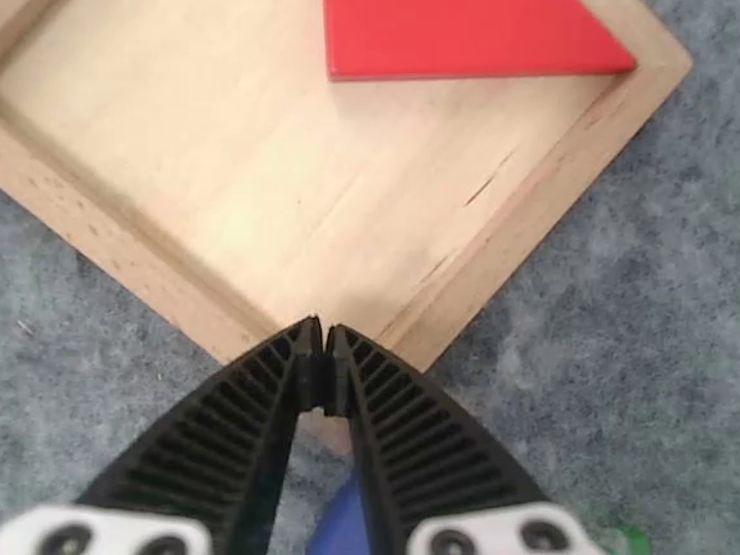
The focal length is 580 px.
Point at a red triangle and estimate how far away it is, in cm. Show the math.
Location: (420, 7)
Edge pixels: (326, 7), (584, 7)
Span in pixels = 584 - 326 = 258 px
True span ≈ 5.7 cm
Distance from the camera = focal length · true span / span in pixels = 580 · 5.7 / 258 = 12.8 cm
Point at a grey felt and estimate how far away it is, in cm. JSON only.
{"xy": [614, 365], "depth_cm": 14.9}
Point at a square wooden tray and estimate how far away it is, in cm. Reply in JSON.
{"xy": [139, 88], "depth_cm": 12.6}
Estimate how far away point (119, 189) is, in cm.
12.8
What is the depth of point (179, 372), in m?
0.135
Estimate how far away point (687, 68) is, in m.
0.132
